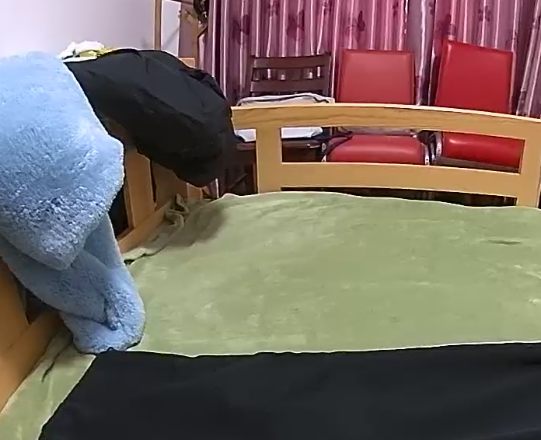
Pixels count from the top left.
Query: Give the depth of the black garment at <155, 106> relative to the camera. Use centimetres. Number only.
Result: 82.8
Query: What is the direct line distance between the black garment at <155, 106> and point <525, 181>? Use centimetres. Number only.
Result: 87.7
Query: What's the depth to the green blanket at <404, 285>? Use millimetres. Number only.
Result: 784
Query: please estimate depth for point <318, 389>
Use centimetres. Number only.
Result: 52.9
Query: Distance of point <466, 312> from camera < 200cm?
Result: yes
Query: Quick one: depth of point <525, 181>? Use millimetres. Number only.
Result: 1092
